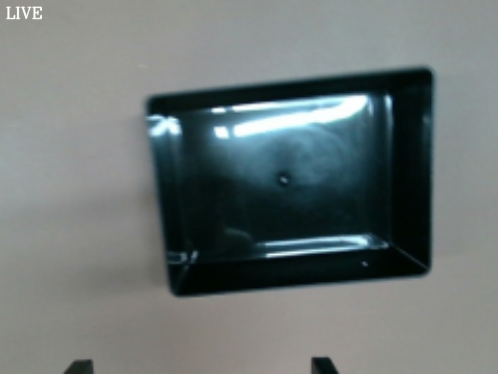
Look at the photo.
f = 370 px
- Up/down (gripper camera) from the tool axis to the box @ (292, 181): up
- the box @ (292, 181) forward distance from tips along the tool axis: 0.373 m
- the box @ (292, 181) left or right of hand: right
